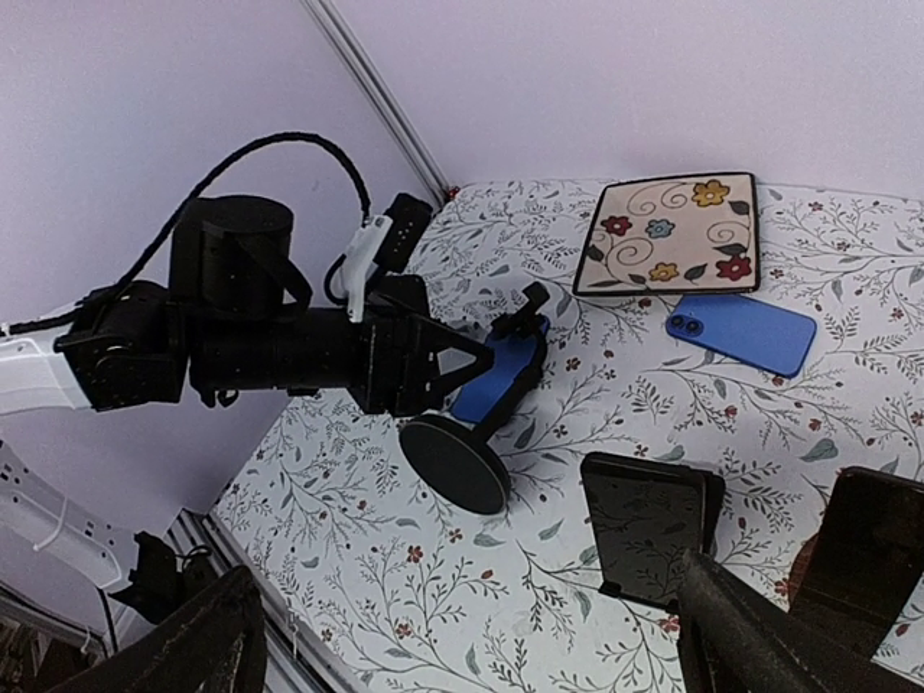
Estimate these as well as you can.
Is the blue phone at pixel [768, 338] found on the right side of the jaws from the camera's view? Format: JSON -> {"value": true}
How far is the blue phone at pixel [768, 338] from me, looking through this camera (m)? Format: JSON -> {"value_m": 0.397}
